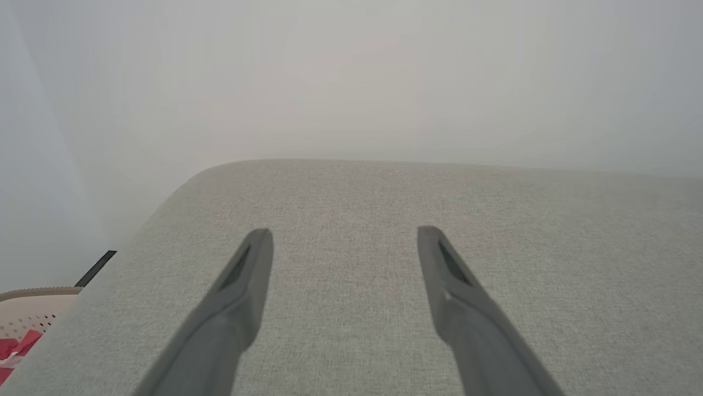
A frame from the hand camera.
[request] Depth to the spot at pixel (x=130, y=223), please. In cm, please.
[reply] It's roughly 66.4 centimetres from the lens.
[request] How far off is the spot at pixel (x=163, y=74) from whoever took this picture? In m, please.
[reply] The spot at pixel (x=163, y=74) sits about 0.495 metres away.
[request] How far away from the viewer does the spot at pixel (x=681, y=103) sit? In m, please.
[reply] The camera is 0.449 metres from the spot at pixel (x=681, y=103).
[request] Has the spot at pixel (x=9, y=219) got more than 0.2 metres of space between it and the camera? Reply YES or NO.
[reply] YES
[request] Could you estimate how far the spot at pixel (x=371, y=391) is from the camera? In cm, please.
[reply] Estimated at 21.8 centimetres.
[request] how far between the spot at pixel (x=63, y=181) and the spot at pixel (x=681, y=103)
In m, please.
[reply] roughly 0.951 metres
